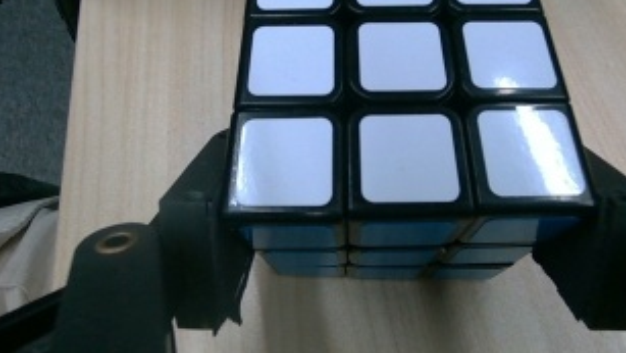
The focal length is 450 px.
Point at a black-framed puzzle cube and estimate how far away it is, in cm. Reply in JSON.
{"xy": [408, 170], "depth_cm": 6.1}
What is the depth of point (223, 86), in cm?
14.1
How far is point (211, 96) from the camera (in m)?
0.139
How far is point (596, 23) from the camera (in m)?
0.154
